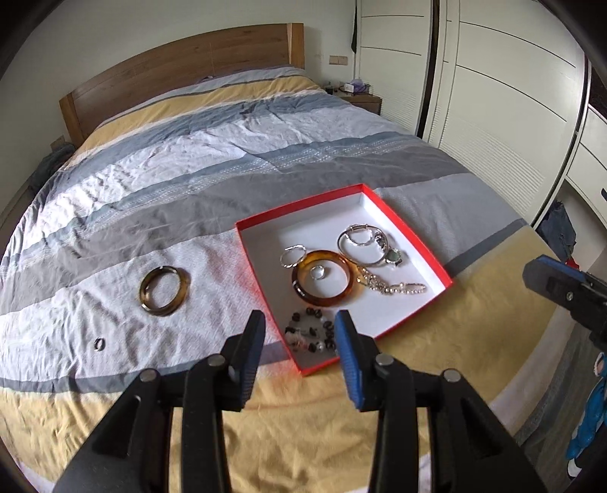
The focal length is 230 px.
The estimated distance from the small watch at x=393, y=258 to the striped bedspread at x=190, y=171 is 48.3 centimeters.
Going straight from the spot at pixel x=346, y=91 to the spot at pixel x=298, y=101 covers 85.9 centimeters.
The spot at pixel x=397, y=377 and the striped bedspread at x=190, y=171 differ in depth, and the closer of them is the spot at pixel x=397, y=377.
